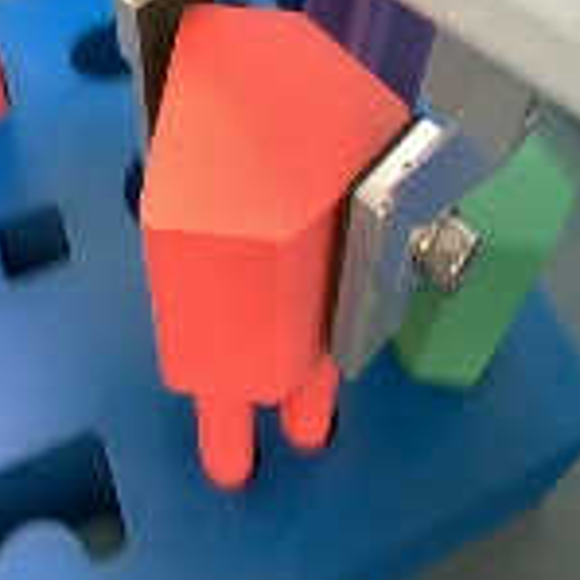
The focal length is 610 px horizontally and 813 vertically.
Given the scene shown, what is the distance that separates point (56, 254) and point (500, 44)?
7.57 inches

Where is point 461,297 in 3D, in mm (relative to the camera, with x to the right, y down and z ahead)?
(47, 2, 175)

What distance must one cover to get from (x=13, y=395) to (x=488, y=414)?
0.148 metres

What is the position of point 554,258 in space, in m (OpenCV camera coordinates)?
(0.125, -0.010, 0.303)

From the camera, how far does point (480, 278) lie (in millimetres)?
169

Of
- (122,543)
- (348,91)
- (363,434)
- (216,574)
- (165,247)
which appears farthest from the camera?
(122,543)

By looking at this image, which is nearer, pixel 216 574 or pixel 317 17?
pixel 216 574

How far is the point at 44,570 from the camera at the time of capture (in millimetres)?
154

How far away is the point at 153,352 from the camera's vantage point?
19.0cm

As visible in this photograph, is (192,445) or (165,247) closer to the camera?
(165,247)

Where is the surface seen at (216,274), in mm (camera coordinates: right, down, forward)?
(-14, -2, 116)

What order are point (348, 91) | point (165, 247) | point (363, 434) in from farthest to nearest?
1. point (363, 434)
2. point (348, 91)
3. point (165, 247)

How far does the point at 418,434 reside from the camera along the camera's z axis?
0.624ft

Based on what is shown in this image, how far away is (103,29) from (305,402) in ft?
0.560

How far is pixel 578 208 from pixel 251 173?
0.833 feet

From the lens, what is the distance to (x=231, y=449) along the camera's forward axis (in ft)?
0.524

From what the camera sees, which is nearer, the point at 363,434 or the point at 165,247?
the point at 165,247

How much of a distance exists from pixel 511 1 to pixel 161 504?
0.435ft

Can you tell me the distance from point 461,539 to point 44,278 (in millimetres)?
157

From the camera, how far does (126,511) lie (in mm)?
165

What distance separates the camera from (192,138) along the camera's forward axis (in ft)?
0.401

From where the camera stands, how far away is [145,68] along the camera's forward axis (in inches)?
5.79

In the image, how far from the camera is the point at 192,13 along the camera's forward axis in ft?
0.472
